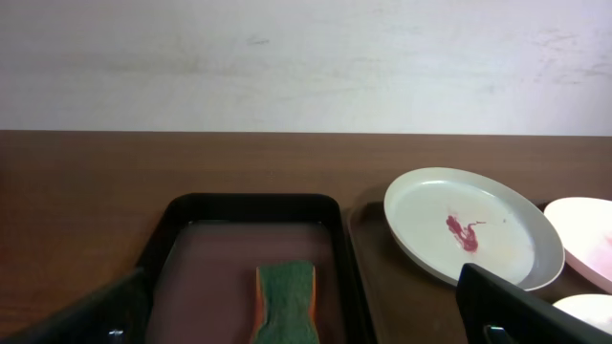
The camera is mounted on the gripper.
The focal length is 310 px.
(1) A person stands in front of the camera, facing it. Which of their hands, left or right, is farther from the smeared plate at (587,307)?
Solution: right
(2) Sliding the smeared plate at (587,307) straight sideways out of the frame, which way is the longer trip, right or left?
Solution: left
(3) Does the wet small tray at (415,316) come before or after the image centre in a left-to-right scan?
Solution: after
